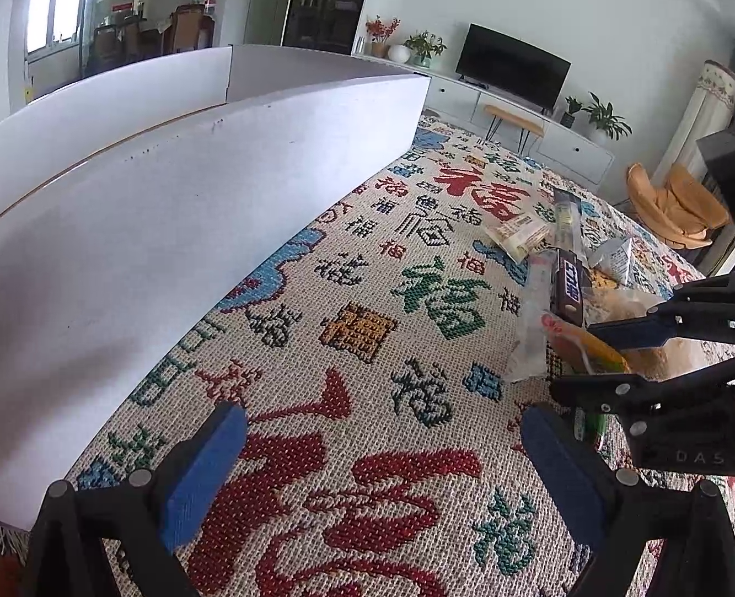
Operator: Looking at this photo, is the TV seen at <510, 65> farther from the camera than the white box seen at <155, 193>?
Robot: yes
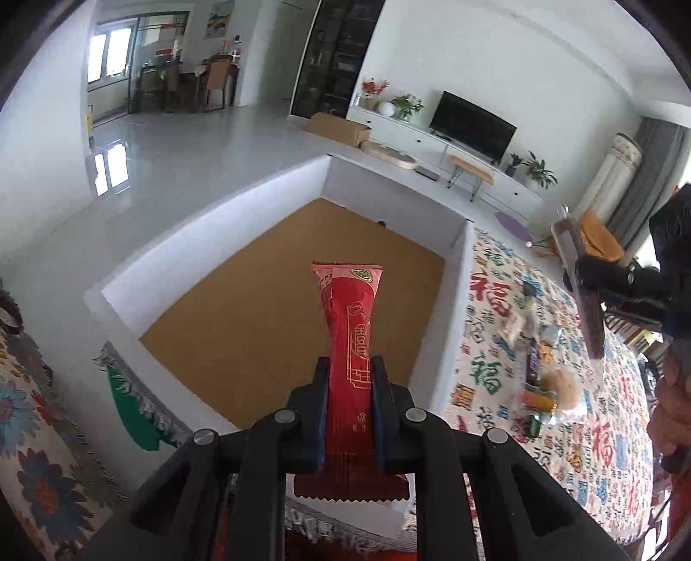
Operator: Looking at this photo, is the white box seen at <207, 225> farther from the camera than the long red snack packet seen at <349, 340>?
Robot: yes
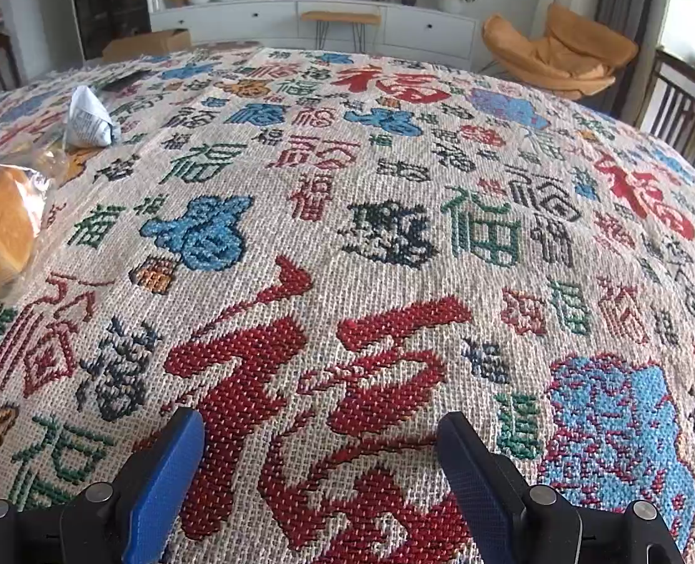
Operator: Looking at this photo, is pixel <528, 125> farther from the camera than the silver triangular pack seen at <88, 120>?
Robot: yes
